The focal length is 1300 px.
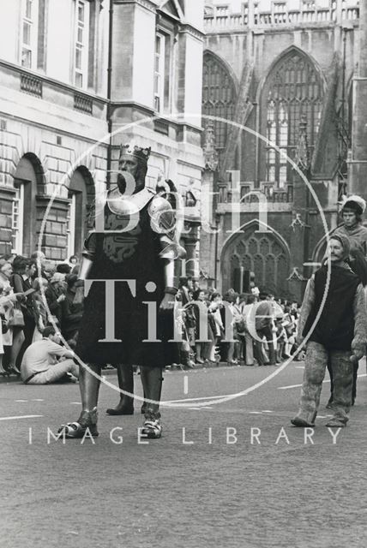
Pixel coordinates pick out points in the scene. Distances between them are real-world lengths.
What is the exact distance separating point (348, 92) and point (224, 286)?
14.1 meters

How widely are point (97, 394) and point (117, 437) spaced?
37 centimetres

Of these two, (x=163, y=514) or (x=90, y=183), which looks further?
(x=90, y=183)

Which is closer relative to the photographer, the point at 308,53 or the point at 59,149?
the point at 59,149

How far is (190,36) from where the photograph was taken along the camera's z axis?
37000mm

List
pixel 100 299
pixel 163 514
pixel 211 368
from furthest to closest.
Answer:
1. pixel 211 368
2. pixel 100 299
3. pixel 163 514

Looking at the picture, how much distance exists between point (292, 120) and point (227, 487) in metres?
72.3

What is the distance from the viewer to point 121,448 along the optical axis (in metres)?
9.30

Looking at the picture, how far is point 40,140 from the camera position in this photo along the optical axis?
2855cm

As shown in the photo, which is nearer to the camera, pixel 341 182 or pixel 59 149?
pixel 59 149

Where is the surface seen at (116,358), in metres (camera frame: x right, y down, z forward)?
(-0.52, 0.65, 10.08)

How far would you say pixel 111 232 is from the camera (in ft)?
33.3

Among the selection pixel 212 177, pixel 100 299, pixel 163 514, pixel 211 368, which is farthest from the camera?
pixel 212 177

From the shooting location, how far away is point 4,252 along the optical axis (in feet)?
87.4

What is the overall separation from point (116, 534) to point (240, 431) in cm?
510

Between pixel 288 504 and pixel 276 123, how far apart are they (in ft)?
239

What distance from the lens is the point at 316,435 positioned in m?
10.9

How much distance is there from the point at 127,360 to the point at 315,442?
1.63m

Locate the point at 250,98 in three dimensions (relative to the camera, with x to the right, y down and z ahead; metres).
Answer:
(4.09, -10.72, 79.19)

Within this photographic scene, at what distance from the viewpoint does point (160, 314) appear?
998cm

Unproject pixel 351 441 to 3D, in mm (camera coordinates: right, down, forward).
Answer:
(1357, 1350, 10484)

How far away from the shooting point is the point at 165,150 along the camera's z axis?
114 feet

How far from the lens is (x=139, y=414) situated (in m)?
12.1
